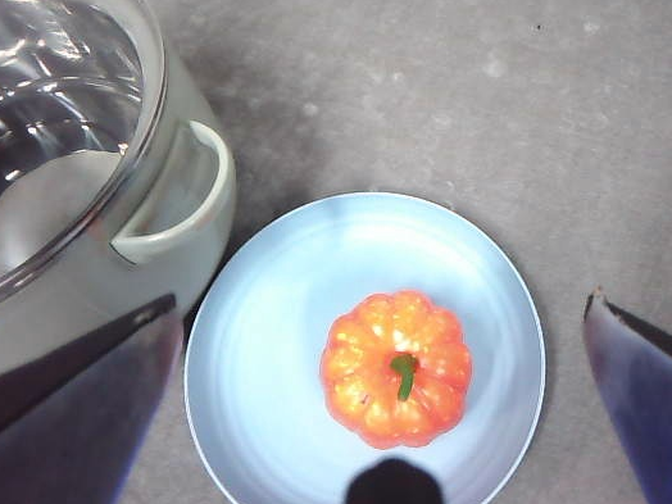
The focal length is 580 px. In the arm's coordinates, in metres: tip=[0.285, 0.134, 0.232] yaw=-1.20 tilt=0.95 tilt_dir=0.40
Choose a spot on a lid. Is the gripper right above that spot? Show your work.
Lid: at (64, 51)
Where the gripper would land: (395, 465)
Gap right in the picture ≈ -0.198 m
Gap up in the picture ≈ 0.212 m
Picture right, in the arm's axes = (cos(yaw), sin(yaw)) = (cos(-1.20), sin(-1.20)) = (0.362, -0.932)
Picture up, in the arm's axes = (-sin(yaw), cos(yaw)) = (0.932, 0.362)
Move = gap right × picture right + gap up × picture up = -0.198 × (0.362, -0.932) + 0.212 × (0.932, 0.362) = (0.126, 0.261) m
Goal = tip + move = (0.285, 0.134) + (0.126, 0.261) = (0.411, 0.395) m
Distance to move = √(0.126² + 0.261²) = 0.290 m
Lined up (within 0.02 m)? 0.290 ≥ 0.02, so no
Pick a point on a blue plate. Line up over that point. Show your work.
Blue plate: at (273, 449)
Where the gripper would land: (395, 465)
Gap right in the picture ≈ -0.066 m
Gap up in the picture ≈ 0.007 m
Picture right, in the arm's axes = (cos(yaw), sin(yaw)) = (cos(-1.20), sin(-1.20)) = (0.362, -0.932)
Picture up, in the arm's axes = (-sin(yaw), cos(yaw)) = (0.932, 0.362)
Move = gap right × picture right + gap up × picture up = -0.066 × (0.362, -0.932) + 0.007 × (0.932, 0.362) = (-0.017, 0.064) m
Goal = tip + move = (0.285, 0.134) + (-0.017, 0.064) = (0.268, 0.198) m
Distance to move = √((-0.017)² + 0.064²) = 0.066 m
Already lined up (within 0.02 m)? 0.066 ≥ 0.02, so no
